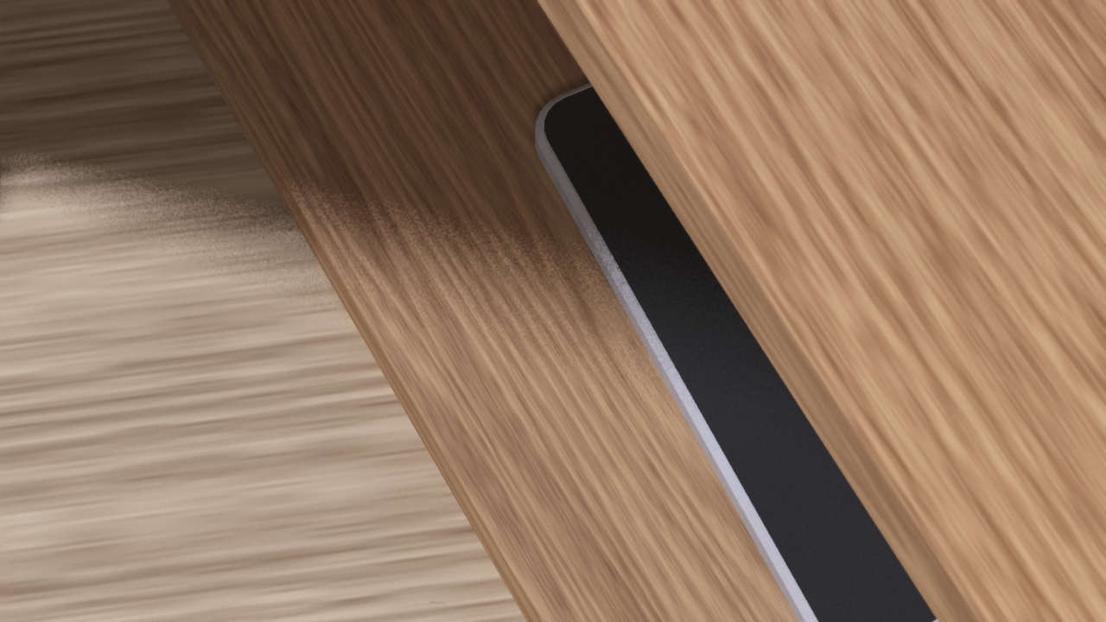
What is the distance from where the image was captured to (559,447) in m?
0.667

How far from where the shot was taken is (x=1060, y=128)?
417 millimetres

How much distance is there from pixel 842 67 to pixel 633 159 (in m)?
0.271

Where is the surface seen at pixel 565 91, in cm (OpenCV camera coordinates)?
(0.3, -5.1, 70.9)

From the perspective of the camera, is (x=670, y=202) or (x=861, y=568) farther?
(x=861, y=568)

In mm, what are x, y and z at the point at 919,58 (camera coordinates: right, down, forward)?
(51, -35, 422)

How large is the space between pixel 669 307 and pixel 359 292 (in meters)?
0.070

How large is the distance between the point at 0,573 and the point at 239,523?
0.053 meters

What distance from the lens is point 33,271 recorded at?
0.702m

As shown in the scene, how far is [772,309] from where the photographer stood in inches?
15.94

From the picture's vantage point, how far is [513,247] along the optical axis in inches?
27.14

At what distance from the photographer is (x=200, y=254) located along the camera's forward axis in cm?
70.4

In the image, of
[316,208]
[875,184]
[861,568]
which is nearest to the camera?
[875,184]

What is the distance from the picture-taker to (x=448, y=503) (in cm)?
67.6

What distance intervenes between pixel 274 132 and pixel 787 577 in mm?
160

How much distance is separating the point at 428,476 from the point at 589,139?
0.279ft

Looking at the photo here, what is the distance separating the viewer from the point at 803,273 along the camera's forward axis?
0.406 meters

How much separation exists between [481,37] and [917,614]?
175mm

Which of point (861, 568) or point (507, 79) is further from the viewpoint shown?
point (507, 79)

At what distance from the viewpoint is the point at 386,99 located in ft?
2.319

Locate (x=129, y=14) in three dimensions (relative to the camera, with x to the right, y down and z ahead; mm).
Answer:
(-102, -71, 734)

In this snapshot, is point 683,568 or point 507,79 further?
point 507,79

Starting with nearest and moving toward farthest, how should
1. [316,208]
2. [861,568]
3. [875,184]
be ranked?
[875,184], [861,568], [316,208]
